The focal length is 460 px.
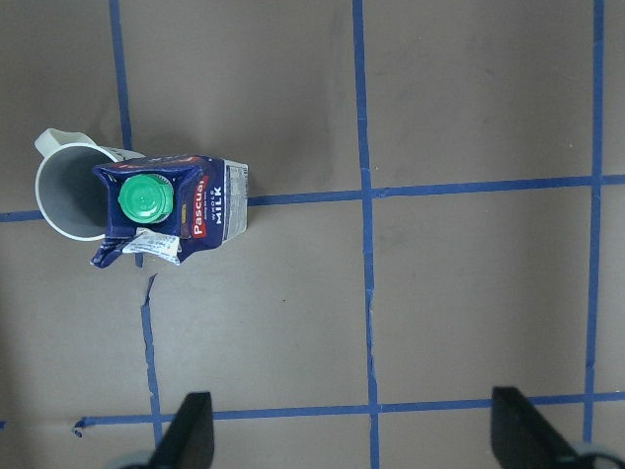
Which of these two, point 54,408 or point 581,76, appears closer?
point 581,76

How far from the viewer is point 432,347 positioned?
50.2 centimetres

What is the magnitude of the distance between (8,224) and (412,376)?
469 millimetres

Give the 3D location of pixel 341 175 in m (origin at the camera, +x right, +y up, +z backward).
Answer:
(0.030, 0.062, -0.478)

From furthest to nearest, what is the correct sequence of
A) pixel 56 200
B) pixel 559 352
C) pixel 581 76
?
1. pixel 559 352
2. pixel 581 76
3. pixel 56 200

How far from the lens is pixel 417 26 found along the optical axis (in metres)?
0.456

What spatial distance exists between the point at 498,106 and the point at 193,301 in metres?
0.380

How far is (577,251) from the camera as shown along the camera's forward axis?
0.483m

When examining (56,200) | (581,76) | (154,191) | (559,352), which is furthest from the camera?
(559,352)

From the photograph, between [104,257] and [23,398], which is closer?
[104,257]

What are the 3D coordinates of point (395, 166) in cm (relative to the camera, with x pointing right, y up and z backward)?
(8.6, 7.1, -47.6)

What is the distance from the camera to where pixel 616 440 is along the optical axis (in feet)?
1.679

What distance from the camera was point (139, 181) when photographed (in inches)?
11.37

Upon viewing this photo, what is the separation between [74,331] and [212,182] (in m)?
0.304

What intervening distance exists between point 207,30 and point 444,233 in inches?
12.58

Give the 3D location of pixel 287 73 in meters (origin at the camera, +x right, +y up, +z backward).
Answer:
(-0.025, 0.163, -0.465)

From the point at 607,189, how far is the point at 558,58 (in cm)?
14.3

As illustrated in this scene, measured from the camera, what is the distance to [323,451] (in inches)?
20.55

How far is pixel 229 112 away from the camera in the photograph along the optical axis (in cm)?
47.2

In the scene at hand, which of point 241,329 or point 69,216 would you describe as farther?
point 241,329

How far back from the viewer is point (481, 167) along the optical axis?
47.3 centimetres

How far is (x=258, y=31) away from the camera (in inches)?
18.12

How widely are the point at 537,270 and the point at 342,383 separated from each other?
244 millimetres
